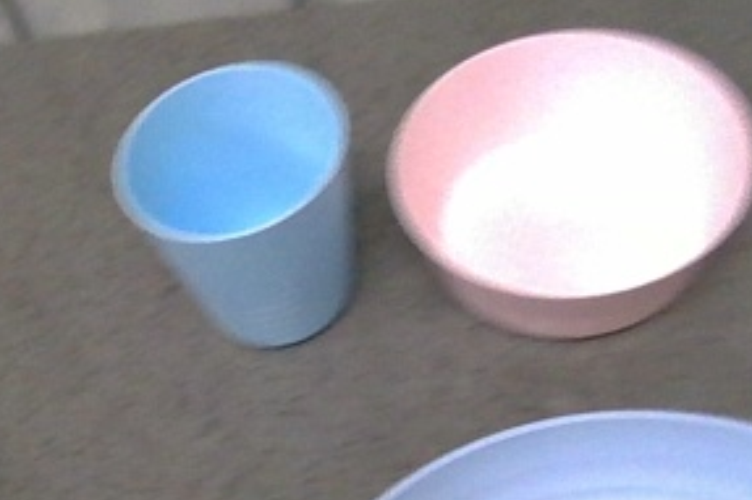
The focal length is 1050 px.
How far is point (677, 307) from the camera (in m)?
0.36
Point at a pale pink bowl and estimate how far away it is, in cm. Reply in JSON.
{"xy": [572, 168], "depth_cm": 39.9}
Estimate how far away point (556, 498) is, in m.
0.32
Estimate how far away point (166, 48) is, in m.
0.50
